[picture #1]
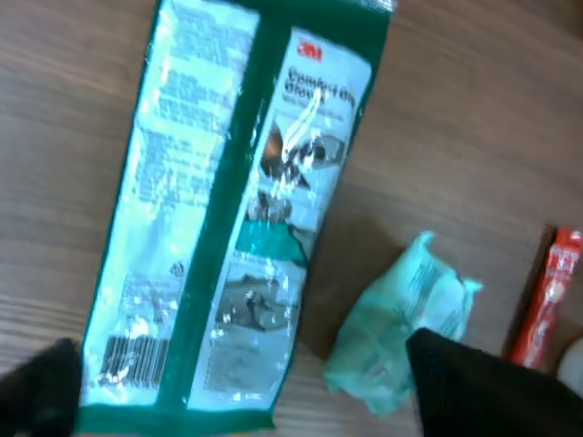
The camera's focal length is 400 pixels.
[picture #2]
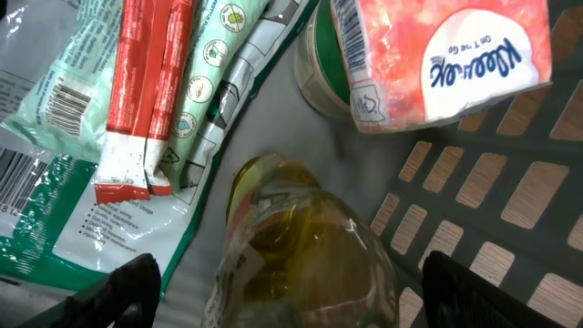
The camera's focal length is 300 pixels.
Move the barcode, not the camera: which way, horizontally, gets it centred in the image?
right
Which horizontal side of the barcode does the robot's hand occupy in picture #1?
right
